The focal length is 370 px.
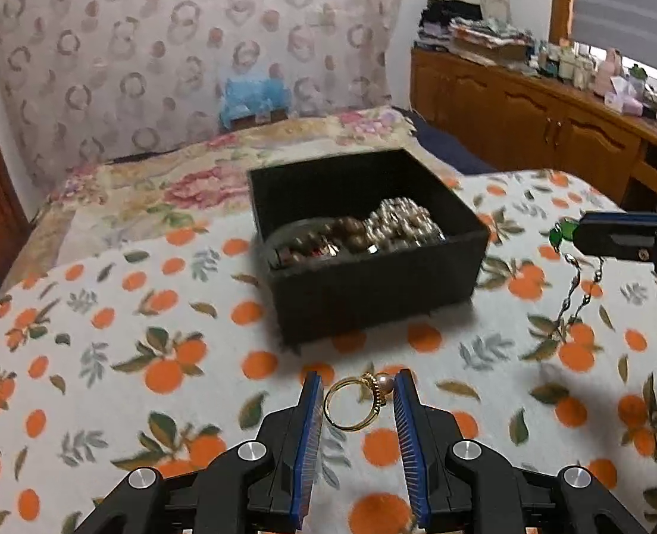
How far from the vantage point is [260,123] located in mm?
1760

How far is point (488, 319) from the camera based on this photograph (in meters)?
0.218

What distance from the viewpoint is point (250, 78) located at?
181.0cm

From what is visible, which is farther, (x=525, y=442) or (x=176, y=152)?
(x=176, y=152)

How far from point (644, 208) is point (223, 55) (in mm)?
2100

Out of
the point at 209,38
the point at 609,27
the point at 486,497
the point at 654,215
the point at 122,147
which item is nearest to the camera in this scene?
the point at 486,497

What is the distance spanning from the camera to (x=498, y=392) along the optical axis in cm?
17.8

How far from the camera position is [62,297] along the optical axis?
0.834 feet

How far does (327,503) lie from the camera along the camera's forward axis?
14.0cm

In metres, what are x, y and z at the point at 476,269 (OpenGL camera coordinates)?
(0.091, -0.001, -0.212)

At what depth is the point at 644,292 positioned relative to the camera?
0.226 metres

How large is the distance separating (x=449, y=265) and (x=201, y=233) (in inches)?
8.16

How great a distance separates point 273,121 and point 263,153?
70.8cm

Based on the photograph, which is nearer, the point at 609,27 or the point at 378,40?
the point at 609,27

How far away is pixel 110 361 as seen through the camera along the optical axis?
0.205 m

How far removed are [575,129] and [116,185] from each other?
1.688m

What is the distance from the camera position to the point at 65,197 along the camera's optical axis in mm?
1006

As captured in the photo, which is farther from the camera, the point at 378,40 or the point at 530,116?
the point at 378,40

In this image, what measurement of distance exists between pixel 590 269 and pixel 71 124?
2.229 metres

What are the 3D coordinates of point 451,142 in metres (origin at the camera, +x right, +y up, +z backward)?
(0.432, 0.451, -1.205)

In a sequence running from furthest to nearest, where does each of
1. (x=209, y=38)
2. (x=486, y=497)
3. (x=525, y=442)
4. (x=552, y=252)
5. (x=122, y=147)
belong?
(x=122, y=147) → (x=209, y=38) → (x=552, y=252) → (x=525, y=442) → (x=486, y=497)

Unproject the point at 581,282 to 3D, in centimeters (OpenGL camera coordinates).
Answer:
(19.8, -0.9, -23.9)

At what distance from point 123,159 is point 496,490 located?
148.3 cm
